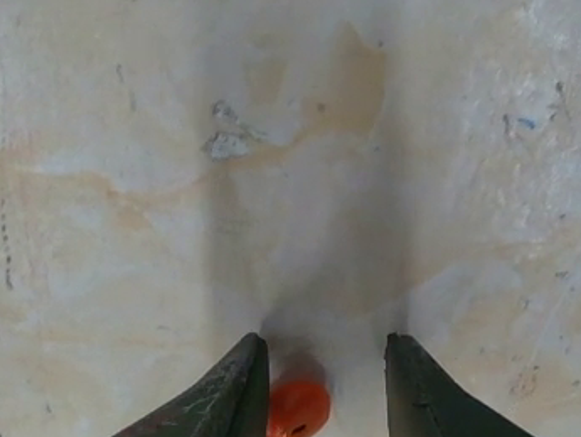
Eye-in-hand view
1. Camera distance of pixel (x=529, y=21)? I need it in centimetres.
roughly 11.9 cm
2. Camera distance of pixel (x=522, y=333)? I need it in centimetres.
roughly 14.5 cm
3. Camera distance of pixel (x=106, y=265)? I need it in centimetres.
roughly 14.7 cm
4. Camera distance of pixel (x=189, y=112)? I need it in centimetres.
roughly 13.2 cm
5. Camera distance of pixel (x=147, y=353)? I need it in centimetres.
roughly 15.5 cm
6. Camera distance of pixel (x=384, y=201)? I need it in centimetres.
roughly 13.5 cm
